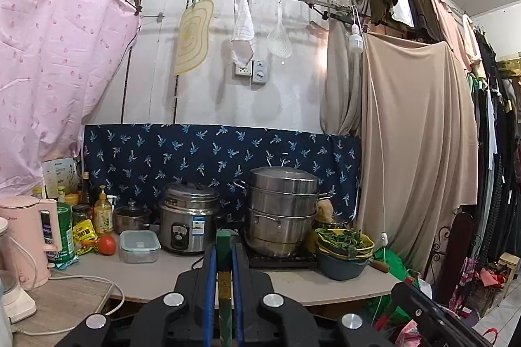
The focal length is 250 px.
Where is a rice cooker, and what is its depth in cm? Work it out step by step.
Pixel: (188, 221)
Edge pixels: (183, 254), (190, 184)
Size in the image = sqrt((190 - 183)^2 + (254 - 184)^2) = 70 px
Physical size ≈ 28.2 cm
Distance = focal length * physical size / size in the image = 250 * 28.2 / 70 = 100.7 cm
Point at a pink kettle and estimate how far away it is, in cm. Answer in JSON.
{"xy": [29, 238], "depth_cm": 52.3}
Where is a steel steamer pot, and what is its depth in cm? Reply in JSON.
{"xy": [283, 209], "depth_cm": 88.0}
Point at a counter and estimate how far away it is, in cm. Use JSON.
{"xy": [157, 275], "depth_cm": 79.7}
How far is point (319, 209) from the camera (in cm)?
103.8
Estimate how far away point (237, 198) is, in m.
1.261
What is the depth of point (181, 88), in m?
1.250
